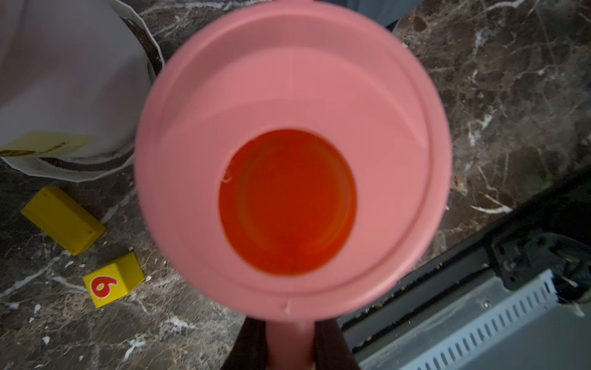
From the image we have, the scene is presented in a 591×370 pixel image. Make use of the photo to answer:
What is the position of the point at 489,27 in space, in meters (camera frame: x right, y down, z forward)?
(0.241, -0.171, 0.249)

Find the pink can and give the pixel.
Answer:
[288, 96]

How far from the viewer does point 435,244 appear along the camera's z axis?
0.823 feet

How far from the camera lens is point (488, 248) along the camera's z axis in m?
0.252

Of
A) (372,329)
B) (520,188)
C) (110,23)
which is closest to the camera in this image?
(110,23)

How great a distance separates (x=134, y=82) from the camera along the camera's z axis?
17.5 centimetres

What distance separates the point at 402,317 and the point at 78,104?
8.26 inches

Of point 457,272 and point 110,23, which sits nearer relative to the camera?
point 110,23

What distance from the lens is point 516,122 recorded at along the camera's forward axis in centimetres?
25.7

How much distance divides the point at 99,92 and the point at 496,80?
0.403 m

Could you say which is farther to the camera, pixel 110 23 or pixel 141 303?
pixel 141 303

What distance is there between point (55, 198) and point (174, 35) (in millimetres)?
180

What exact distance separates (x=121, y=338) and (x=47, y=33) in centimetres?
25.0

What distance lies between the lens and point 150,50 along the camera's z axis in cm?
20.3

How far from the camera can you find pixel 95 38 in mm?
129

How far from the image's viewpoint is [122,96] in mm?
164

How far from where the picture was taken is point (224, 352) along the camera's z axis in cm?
22.2

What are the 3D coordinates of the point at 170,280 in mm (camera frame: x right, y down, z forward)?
(-123, 97, 214)
